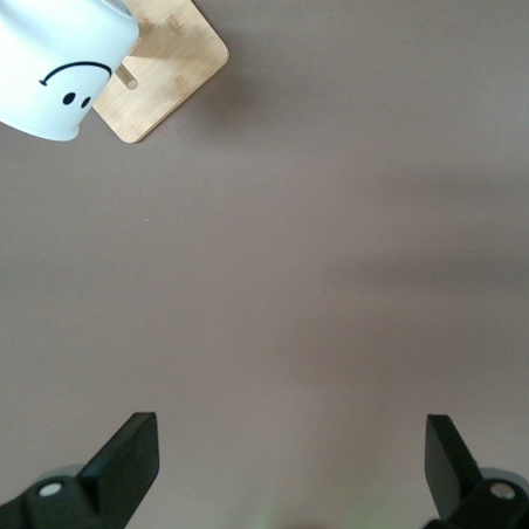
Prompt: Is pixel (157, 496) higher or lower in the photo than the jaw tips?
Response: Lower.

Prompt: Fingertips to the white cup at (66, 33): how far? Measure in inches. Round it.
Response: 10in.

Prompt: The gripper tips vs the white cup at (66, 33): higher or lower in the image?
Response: Lower.

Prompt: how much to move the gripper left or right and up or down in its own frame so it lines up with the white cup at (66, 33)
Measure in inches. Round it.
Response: Left 5in and up 7in.

